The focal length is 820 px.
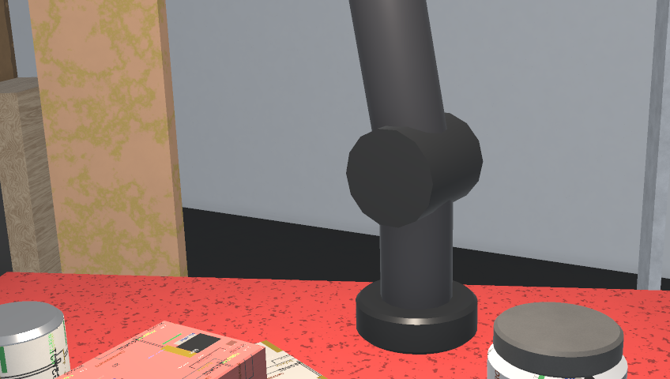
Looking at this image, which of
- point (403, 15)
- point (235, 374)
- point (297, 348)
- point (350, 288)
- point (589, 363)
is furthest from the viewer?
point (350, 288)

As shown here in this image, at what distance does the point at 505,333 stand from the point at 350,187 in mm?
315

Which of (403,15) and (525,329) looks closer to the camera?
(525,329)

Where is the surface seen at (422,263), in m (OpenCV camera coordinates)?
(0.079, 0.067, 0.741)

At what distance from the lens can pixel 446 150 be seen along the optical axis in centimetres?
71.6

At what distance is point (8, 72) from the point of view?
8.188 feet

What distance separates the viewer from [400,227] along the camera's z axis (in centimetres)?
73.8

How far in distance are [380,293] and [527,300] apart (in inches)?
6.62

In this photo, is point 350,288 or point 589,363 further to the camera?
point 350,288

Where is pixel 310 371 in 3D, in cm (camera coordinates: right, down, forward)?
(-2.0, 14.5, 65.3)

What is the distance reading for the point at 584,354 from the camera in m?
0.423

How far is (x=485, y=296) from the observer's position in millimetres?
868

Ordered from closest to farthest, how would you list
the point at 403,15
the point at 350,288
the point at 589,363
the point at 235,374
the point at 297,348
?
the point at 235,374 → the point at 589,363 → the point at 403,15 → the point at 297,348 → the point at 350,288

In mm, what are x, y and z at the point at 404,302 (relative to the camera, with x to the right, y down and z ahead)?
(64, 104, 754)

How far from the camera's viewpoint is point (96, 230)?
1.677 meters

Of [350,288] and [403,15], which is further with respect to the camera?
[350,288]

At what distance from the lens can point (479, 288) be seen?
2.919ft

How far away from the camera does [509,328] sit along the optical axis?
454 mm

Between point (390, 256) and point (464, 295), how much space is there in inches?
3.48

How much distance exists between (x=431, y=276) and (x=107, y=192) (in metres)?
1.057

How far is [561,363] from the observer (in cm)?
42.4

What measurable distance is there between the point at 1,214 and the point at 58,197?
28.31 inches

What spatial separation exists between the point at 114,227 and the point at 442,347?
1078mm
